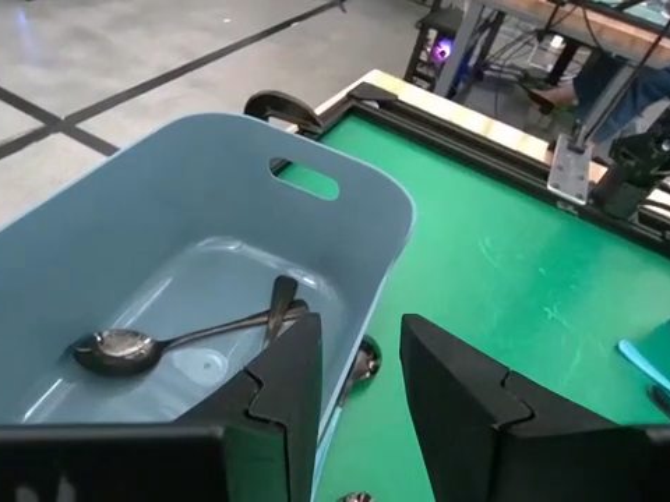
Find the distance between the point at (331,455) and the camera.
The camera is 11.5 inches from the point at (331,455).
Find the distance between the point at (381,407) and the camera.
The camera is 12.8 inches from the point at (381,407).
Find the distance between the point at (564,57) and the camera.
The camera is 114.2 inches from the point at (564,57).
